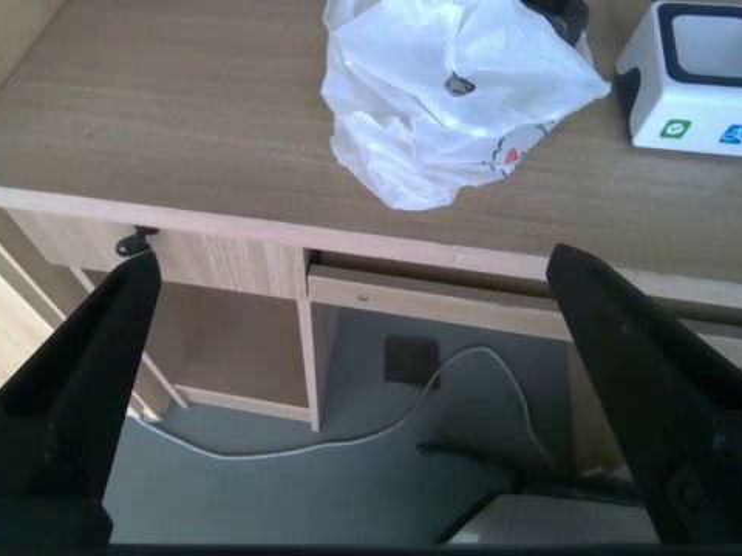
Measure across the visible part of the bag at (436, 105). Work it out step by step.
True size: about 17.7 cm
Edges: (330, 105), (583, 105)
Size in the image = 583 - 330 = 253 px
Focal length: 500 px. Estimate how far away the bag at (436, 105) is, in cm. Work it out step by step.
Distance from the camera = focal length * true size / size in the image = 500 * 17.7 / 253 = 35.0 cm
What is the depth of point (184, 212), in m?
0.400
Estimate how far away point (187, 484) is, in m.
0.973
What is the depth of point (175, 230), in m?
0.451
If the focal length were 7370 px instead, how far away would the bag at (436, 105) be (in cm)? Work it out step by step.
Distance from the camera = focal length * true size / size in the image = 7370 * 17.7 / 253 = 515.6 cm
